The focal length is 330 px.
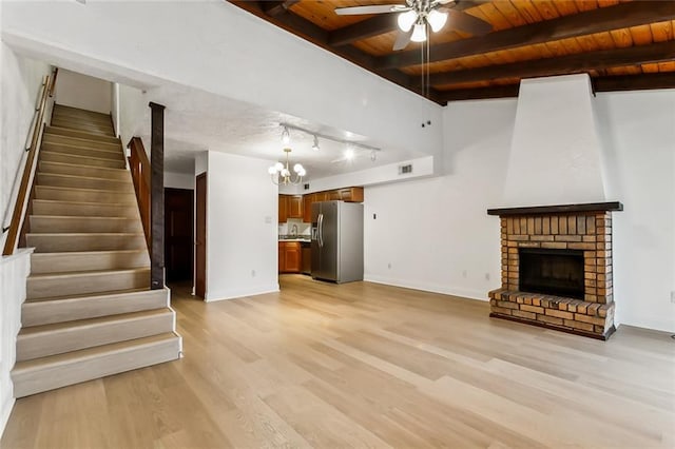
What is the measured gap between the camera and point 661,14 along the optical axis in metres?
2.83

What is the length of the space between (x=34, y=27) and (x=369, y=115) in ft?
10.8

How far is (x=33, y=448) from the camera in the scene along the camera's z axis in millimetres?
1776

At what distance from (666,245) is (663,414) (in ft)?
8.73

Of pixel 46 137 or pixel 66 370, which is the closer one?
pixel 66 370

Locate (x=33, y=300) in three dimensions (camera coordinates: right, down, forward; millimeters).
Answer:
(-2658, 668, 2844)

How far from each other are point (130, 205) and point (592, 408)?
5316 mm

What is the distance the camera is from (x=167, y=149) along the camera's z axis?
16.7 ft

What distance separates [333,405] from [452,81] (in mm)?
4550

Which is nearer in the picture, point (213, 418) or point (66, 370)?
point (213, 418)

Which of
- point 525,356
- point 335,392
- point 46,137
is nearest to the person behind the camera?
point 335,392

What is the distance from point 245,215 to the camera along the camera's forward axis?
18.6 feet

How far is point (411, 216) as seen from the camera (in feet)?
21.1

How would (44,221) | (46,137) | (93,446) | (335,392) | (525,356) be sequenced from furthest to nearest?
(46,137) > (44,221) > (525,356) > (335,392) > (93,446)

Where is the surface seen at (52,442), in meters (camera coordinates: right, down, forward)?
(-1.60, 1.22, 1.83)

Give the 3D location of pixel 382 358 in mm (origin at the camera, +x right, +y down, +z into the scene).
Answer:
(411, 1233, 2984)

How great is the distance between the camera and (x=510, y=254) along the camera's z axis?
446 centimetres

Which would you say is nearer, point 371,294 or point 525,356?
point 525,356

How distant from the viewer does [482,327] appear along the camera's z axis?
12.8 feet

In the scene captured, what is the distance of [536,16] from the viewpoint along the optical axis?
3.33 m

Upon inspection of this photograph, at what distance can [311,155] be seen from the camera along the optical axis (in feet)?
18.6

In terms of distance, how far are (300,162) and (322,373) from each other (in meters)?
4.44

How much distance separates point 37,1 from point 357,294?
5148 millimetres
